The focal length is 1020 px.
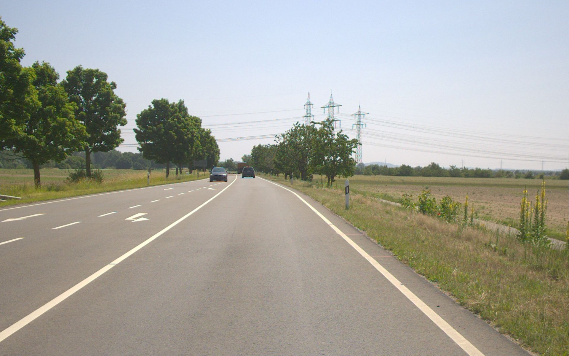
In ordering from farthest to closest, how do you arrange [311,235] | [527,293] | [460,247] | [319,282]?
[311,235] > [460,247] > [319,282] > [527,293]

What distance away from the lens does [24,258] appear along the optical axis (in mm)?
16335

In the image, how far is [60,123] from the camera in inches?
2192

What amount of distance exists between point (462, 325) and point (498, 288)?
2333 mm

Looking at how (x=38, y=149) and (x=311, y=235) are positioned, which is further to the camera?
(x=38, y=149)

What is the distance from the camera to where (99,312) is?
10369 millimetres

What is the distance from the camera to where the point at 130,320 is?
990 centimetres

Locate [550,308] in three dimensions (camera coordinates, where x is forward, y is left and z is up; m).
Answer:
(10.47, -2.76, -1.37)

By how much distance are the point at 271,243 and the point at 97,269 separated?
5.54 meters

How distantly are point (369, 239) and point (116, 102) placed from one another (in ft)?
174

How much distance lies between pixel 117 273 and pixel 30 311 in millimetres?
3709

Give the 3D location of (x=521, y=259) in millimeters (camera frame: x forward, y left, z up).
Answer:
(16424, -3861, -1368)

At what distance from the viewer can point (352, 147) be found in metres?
79.9

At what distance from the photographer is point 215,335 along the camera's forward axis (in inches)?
353

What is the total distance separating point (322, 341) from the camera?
8.77 m

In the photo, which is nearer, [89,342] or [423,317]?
[89,342]

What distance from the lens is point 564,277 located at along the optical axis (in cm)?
1403

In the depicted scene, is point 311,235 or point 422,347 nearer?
point 422,347

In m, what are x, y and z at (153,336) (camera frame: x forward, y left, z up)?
(8.99, 1.15, -1.42)

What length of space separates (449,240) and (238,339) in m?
11.9

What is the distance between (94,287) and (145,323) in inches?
119

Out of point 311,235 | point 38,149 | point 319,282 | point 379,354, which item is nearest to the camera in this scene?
point 379,354

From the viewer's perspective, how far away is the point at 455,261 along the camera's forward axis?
48.8 ft
